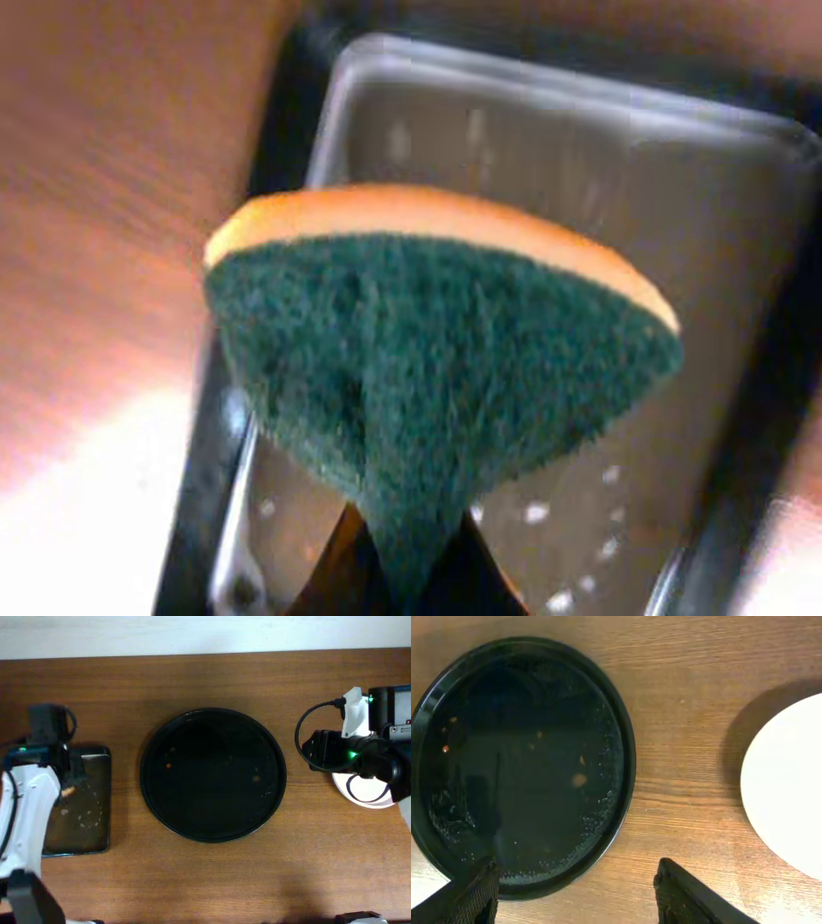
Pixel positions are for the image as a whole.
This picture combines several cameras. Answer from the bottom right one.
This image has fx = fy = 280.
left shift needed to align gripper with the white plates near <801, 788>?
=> No.
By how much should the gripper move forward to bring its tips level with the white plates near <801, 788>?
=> Approx. 7.4 inches.
